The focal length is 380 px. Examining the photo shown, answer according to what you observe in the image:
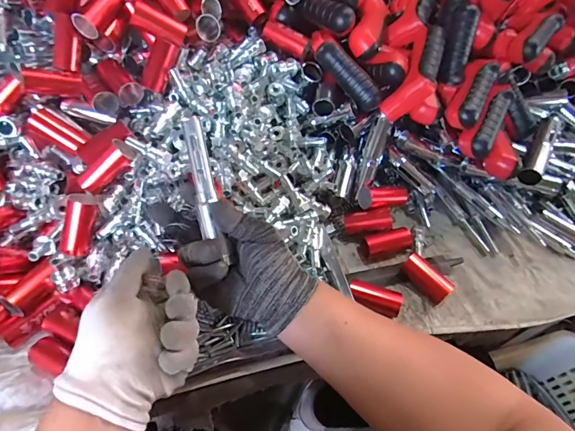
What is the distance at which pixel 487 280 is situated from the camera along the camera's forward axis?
1.596ft

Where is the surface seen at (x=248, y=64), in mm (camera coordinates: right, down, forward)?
(-51, -203, 510)

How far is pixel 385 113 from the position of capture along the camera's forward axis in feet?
1.72

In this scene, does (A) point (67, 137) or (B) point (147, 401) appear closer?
(B) point (147, 401)

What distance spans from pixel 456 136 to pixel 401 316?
26.0 centimetres

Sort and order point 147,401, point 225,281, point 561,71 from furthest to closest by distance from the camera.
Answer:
1. point 561,71
2. point 225,281
3. point 147,401

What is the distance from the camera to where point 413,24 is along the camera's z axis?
1.768 ft

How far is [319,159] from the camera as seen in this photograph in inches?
20.43

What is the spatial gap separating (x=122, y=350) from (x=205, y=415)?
199 mm

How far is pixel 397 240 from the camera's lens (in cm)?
49.5

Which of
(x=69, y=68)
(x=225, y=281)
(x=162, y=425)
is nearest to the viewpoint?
(x=225, y=281)

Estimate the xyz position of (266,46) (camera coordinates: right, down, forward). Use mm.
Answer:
(-29, -231, 522)

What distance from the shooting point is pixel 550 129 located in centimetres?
56.0

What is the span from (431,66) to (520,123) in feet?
0.61

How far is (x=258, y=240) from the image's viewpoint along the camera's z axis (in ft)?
1.08

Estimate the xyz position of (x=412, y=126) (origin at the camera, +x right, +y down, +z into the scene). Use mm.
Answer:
(189, -135, 575)

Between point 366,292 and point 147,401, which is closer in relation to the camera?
point 147,401

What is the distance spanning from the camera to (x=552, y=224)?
521 millimetres

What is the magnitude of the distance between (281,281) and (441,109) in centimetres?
35.7

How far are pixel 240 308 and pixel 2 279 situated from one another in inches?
11.01

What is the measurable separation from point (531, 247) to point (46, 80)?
0.65m

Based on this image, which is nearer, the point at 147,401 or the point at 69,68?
the point at 147,401

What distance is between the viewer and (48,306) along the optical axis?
0.42 m
